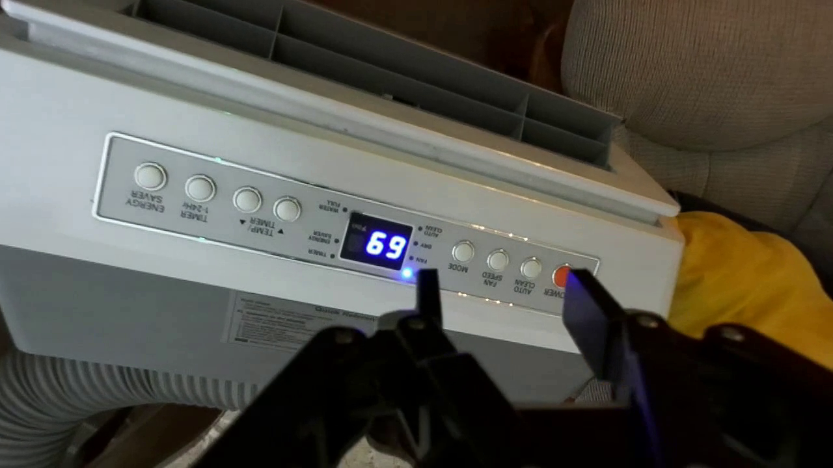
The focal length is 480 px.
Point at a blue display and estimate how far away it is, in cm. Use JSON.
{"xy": [377, 238], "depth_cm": 30.0}
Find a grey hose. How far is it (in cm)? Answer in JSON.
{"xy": [56, 390], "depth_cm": 55.9}
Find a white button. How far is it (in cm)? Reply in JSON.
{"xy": [148, 174], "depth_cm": 26.1}
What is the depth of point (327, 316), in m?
0.34
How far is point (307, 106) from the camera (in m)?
0.28
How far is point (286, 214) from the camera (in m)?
0.28
